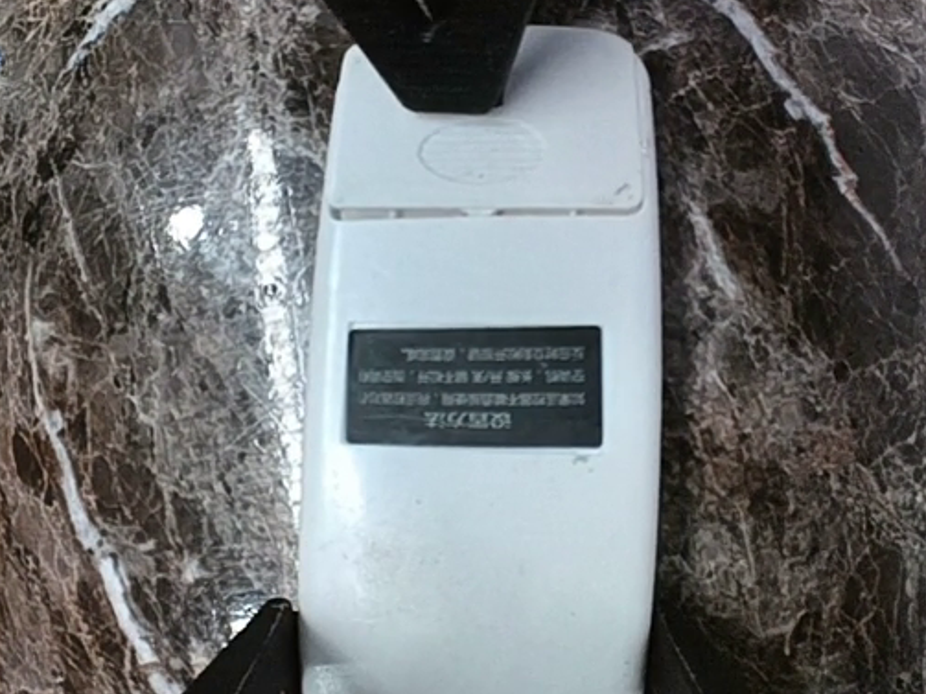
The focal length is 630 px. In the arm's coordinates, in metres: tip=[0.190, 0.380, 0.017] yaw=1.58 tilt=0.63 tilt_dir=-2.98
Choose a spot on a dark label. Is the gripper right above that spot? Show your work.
Dark label: at (424, 385)
Going straight down, the gripper lands at: (469, 633)
Error right in the image ≈ -0.005 m
Error up in the image ≈ 0.041 m
Image right, in the arm's axes = (cos(yaw), sin(yaw)) = (cos(1.58), sin(1.58)) = (-0.009, 1.000)
Image up, in the arm's axes = (-sin(yaw), cos(yaw)) = (-1.000, -0.009)
Move = error right × image right + error up × image up = -0.005 × (-0.009, 1.000) + 0.041 × (-1.000, -0.009) = (-0.041, -0.005) m
New position = tip + move = (0.190, 0.380) + (-0.041, -0.005) = (0.149, 0.375) m
Length of the move = √((-0.041)² + (-0.005)²) = 0.041 m
Lined up (within 0.02 m)? 0.041 ≥ 0.02, so no
